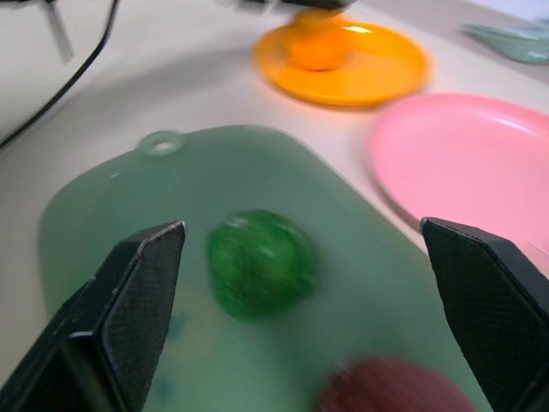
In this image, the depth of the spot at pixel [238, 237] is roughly 17 cm.
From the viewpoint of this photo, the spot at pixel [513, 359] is 6 cm away.
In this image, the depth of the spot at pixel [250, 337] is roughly 18 cm.
